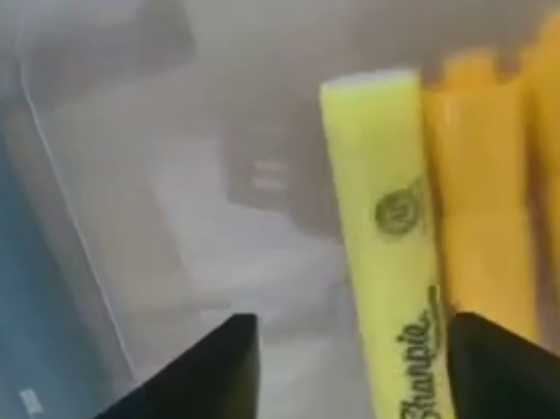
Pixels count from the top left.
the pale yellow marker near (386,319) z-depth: 5.0 in
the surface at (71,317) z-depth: 6.4 in
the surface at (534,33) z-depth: 5.0 in
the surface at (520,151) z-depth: 4.6 in
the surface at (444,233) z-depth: 4.9 in
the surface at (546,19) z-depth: 4.9 in
